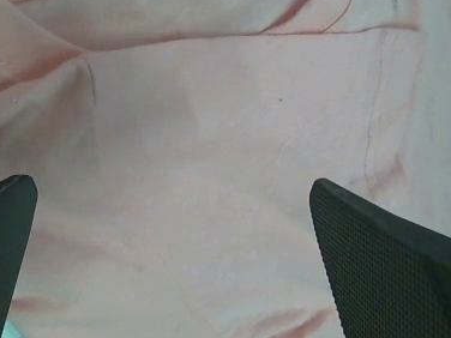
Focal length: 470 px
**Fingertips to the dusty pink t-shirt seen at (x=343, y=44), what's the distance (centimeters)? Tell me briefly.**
About 12.6 centimeters from the dusty pink t-shirt seen at (x=343, y=44).

